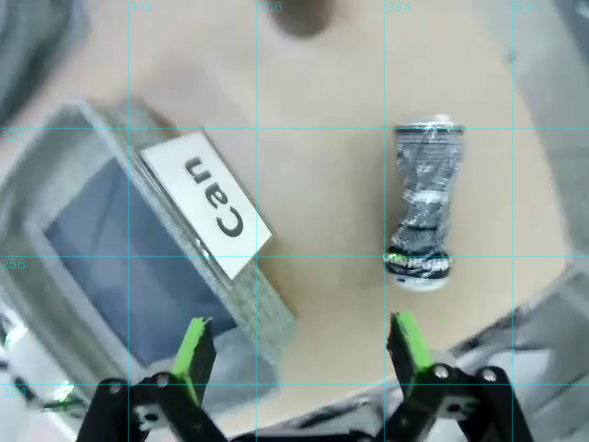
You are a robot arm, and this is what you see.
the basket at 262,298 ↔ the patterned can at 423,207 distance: 145 millimeters
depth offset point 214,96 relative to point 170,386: 173 millimeters
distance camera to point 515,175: 264 millimeters
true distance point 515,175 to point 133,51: 375 millimeters
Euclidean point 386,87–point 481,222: 152 millimeters
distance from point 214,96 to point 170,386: 237 millimeters
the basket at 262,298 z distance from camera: 264 millimeters
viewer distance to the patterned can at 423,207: 239 millimeters
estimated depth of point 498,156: 261 millimeters
